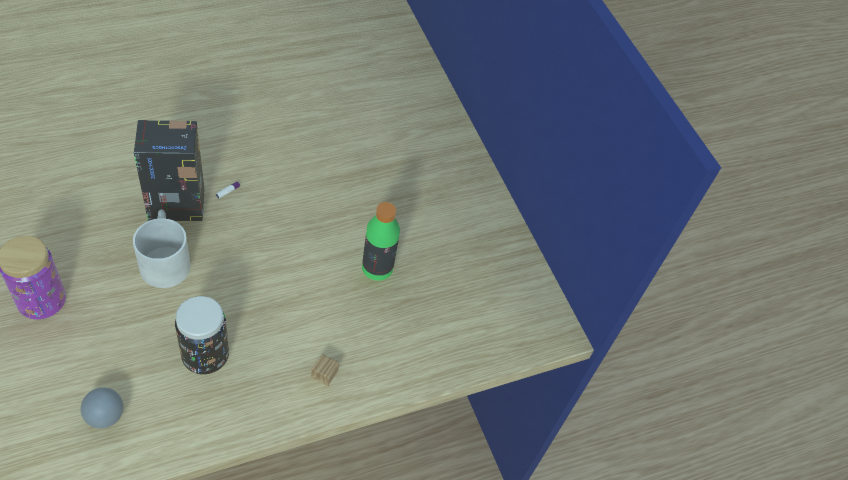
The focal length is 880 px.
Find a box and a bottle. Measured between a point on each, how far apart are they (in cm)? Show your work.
Box: pixel (170, 169), depth ≈ 136.0 cm
Bottle: pixel (381, 243), depth ≈ 136.5 cm
Offset in the image plane ≈ 34.5 cm
Depth offset = 136.5 - 136.0 = 0.5 cm
Total distance = sqrt(offset in the image plane^2 + depth offset^2) = sqrt(34.5^2 + 0.5^2) = 34.5 cm
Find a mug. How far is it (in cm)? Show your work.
Pixel: (162, 245)
Edge pixels: (154, 219), (170, 286)
Apparent span = sqrt((170 - 154)^2 + (286 - 219)^2) = 69 px
Actual span ≈ 10.8 cm
Depth = focal length * actual span / apparent span = 880 * 10.8 / 69 = 137.7 cm
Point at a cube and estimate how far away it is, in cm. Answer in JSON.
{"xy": [324, 370], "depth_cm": 130.9}
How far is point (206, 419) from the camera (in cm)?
127.3
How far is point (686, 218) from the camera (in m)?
1.131
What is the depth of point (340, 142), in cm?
161.4
